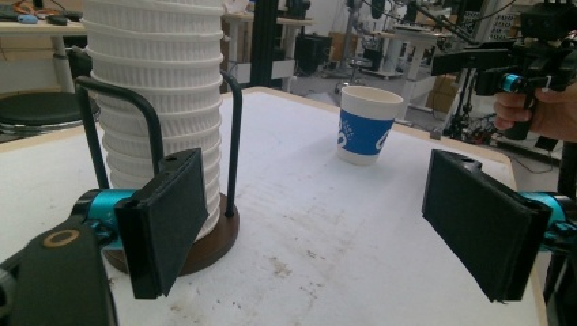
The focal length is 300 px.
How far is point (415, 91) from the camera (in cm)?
263.3
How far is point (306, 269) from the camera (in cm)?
22.9
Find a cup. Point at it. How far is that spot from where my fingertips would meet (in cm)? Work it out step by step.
Where the fingertips would meet: pixel (313, 181), depth ≈ 11.4 cm
Cup: pixel (369, 105), depth ≈ 35.4 cm
Ahead = object depth − fingertip depth = 35.4 − 11.4 = 24.0 cm
Right of the fingertips ≈ 8.7 cm
Down from the fingertips ≈ -7.6 cm
Total distance = √(ahead² + right² + down²) = √(24.0² + 8.7² + (-7.6)²) = 26.6 cm
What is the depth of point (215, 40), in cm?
17.6
